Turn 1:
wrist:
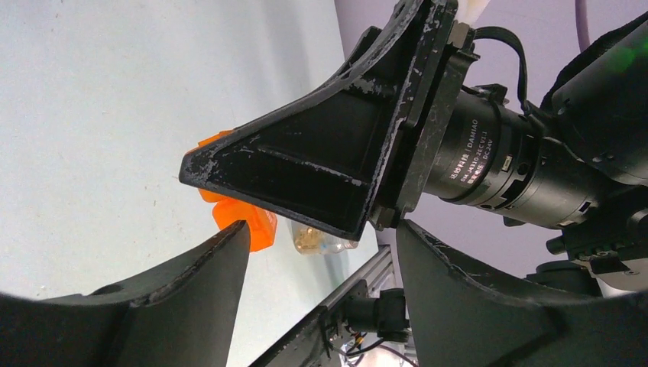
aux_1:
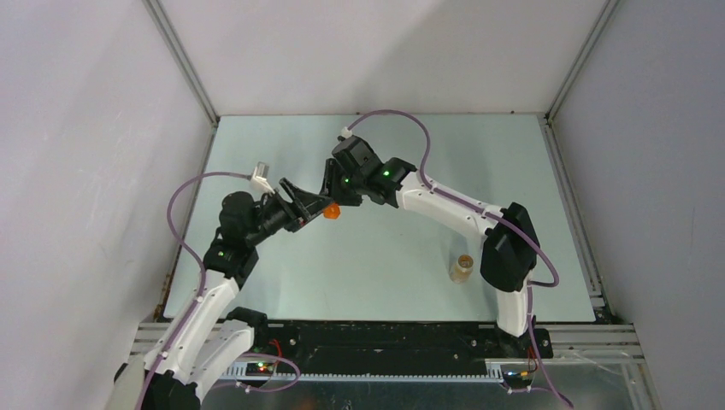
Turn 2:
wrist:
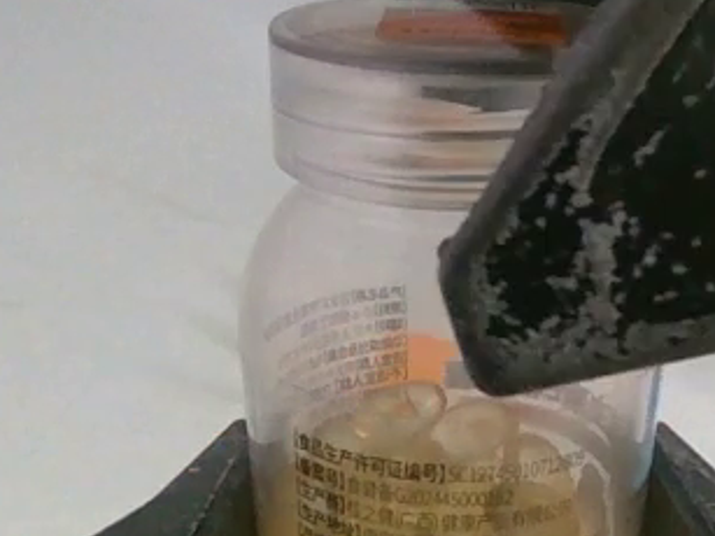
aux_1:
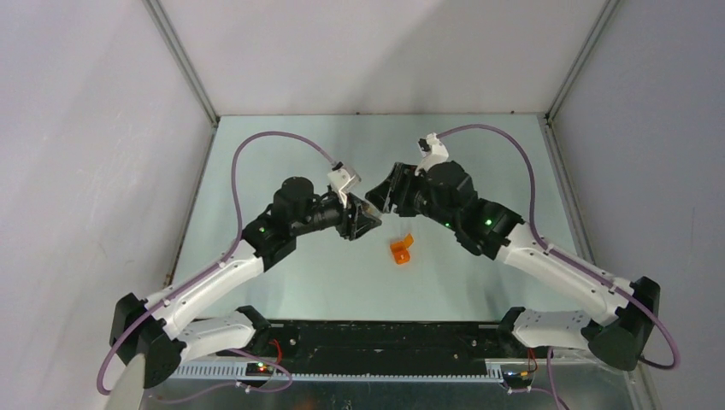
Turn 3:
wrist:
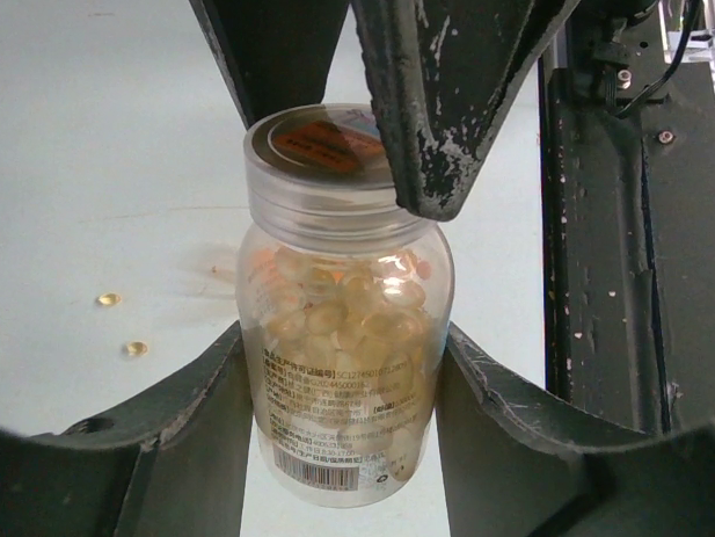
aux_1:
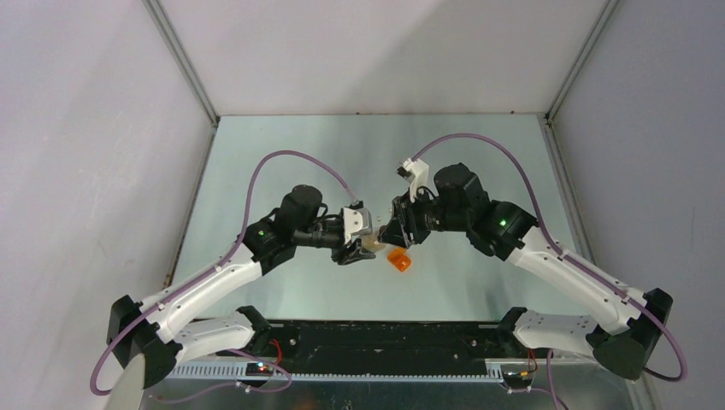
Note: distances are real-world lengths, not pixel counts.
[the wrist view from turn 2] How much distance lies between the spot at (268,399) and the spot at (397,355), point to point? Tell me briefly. Looks like 1.9 cm.
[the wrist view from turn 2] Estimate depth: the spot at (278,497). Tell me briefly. Its depth is about 11.4 cm.
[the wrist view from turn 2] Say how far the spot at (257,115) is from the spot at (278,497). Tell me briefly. It comes to 34.5 cm.
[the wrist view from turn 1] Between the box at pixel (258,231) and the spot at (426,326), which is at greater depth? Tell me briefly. It would be the box at pixel (258,231).
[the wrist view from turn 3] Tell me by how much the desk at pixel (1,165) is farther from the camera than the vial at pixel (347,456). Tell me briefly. About 29.7 cm.
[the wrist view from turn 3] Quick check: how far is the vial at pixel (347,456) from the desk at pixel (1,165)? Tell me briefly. Estimated: 43.8 cm.
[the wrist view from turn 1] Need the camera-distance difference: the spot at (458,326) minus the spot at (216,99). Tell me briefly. I'd say -34.5 cm.
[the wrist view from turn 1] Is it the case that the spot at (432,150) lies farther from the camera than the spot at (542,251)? No
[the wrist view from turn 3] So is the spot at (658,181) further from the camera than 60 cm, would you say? No
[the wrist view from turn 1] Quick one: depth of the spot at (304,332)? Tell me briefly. The camera is 51.2 cm from the spot at (304,332).
